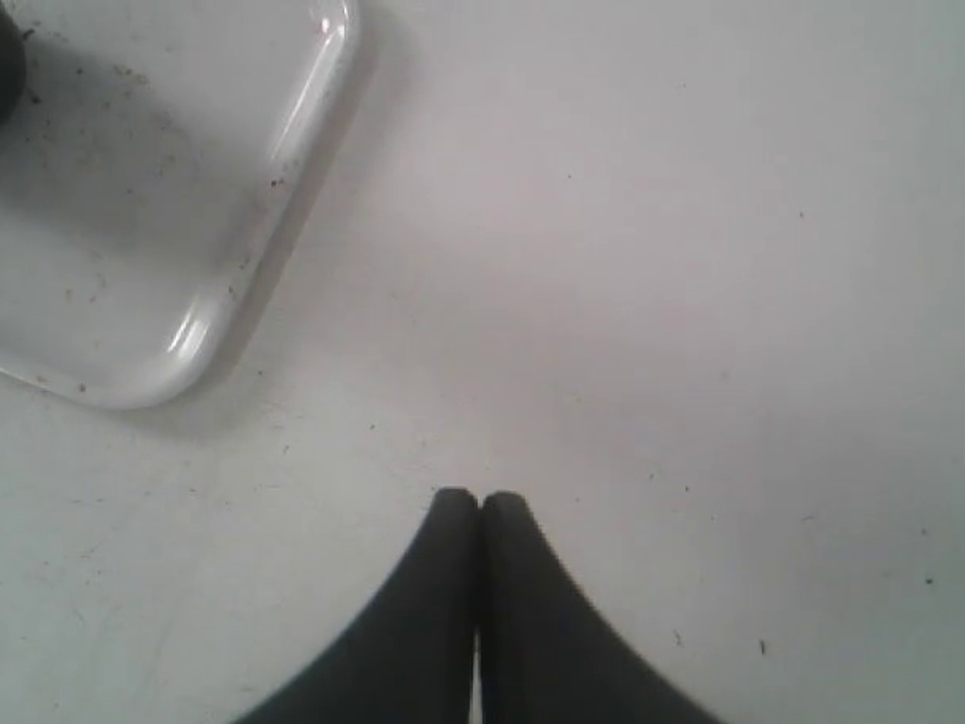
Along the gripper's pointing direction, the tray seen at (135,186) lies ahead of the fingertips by 19.7 centimeters.
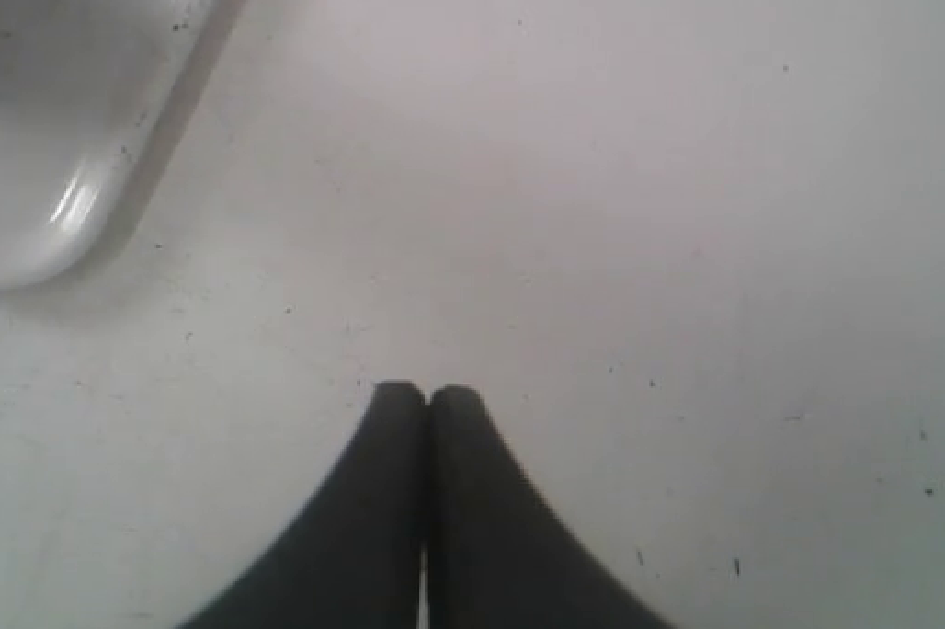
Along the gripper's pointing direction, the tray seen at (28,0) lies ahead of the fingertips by 20.2 centimeters.
